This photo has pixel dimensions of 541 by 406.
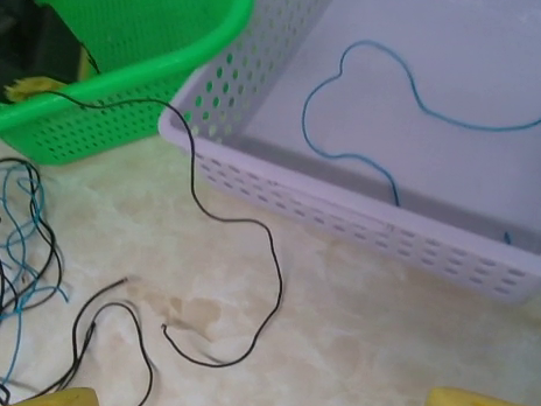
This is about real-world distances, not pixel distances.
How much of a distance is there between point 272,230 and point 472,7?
0.277 m

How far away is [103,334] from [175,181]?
133mm

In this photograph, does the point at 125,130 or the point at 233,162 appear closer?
the point at 233,162

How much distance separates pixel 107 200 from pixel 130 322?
0.113 m

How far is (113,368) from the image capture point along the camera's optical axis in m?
0.303

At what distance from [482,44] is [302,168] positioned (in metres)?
0.191

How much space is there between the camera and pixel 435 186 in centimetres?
33.5

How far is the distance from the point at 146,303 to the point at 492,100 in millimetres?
307

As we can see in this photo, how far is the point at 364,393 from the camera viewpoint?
10.66 inches

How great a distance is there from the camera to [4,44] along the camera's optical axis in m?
0.281

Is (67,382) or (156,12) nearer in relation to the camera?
(67,382)

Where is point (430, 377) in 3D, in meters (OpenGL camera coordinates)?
(0.096, -0.105, -0.270)

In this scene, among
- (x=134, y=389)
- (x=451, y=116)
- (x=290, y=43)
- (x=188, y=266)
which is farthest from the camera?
(x=290, y=43)

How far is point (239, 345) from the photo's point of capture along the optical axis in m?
0.298

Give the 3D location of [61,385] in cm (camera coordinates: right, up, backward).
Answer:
(-14.4, -12.5, -30.1)

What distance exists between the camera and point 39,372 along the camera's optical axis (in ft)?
1.015

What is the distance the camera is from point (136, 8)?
50.6 cm

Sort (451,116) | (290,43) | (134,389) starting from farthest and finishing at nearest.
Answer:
(290,43) → (451,116) → (134,389)

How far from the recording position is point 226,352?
11.69 inches

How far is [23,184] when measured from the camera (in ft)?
1.330

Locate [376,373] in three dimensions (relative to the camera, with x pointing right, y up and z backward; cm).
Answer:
(6.5, -10.5, -27.6)

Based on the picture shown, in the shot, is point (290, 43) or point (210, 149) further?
point (290, 43)

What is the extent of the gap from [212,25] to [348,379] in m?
0.357
